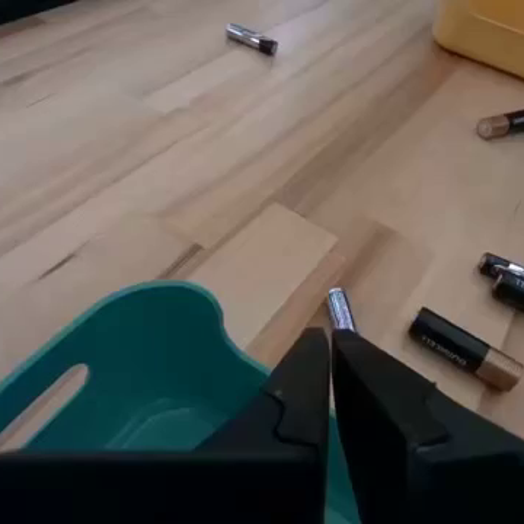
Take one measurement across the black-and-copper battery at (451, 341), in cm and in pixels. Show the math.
Physical size ≈ 4.9 cm
Opposite edges: (415, 320), (518, 381)
Apparent size = √((518 − 415)² + (381 − 320)²) = 120 px
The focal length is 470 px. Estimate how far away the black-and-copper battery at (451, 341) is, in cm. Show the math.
Depth = focal length × physical size / apparent size = 470 × 4.9 / 120 = 19.2 cm
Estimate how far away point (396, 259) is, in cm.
24.4
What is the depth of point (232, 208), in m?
0.250
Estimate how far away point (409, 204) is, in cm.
27.3
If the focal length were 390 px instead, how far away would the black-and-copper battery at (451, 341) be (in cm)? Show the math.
Depth = focal length × physical size / apparent size = 390 × 4.9 / 120 = 15.9 cm
